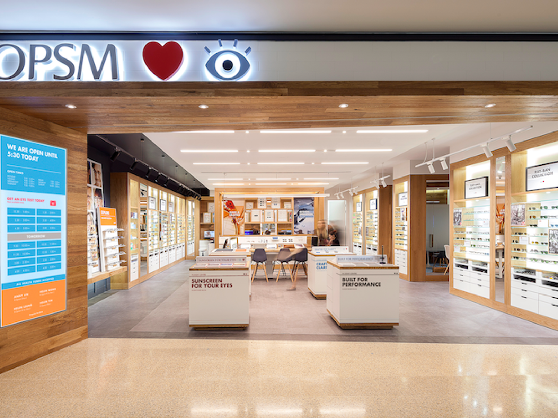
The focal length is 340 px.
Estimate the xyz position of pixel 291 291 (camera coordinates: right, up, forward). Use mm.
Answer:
(285, -1897, 7725)

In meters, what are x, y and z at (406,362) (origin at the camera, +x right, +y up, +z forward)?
(1.42, -1.70, 3.75)

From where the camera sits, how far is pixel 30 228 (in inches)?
145

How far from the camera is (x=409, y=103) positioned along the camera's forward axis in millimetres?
3528

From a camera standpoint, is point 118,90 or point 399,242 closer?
point 118,90

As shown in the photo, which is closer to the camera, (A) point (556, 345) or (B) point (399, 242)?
(A) point (556, 345)

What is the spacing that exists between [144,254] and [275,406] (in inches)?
298

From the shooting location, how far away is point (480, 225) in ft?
21.9

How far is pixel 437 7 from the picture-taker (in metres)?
3.03

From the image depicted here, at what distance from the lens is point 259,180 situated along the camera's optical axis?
1215 cm

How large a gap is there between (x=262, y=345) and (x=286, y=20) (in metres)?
3.67

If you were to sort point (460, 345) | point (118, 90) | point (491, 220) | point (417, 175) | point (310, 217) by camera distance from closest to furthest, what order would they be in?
point (118, 90), point (460, 345), point (491, 220), point (417, 175), point (310, 217)

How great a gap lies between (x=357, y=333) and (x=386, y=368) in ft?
3.72

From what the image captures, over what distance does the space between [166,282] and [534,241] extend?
808 cm

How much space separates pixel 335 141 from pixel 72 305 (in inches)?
197

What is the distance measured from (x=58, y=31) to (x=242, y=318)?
4059 mm

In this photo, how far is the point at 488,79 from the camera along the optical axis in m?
3.44

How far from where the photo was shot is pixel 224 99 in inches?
132

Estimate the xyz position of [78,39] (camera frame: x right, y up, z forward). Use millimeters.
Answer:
(-2037, 1718, 3400)

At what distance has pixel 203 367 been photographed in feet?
11.8

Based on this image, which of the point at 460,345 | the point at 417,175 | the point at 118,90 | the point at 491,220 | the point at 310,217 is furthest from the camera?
the point at 310,217

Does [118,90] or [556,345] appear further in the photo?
[556,345]

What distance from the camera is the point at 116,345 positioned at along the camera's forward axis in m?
4.19
